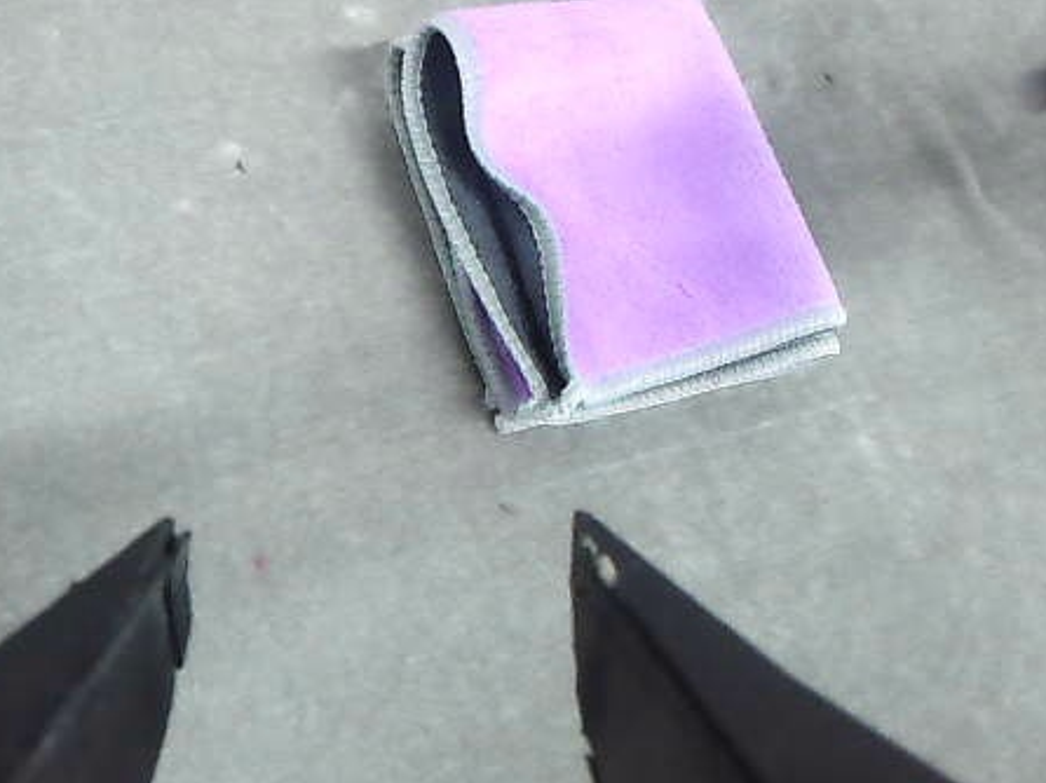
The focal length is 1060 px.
The estimated width of the cloth is 10.9cm.
The camera sees the cloth at a depth of 30.5cm.
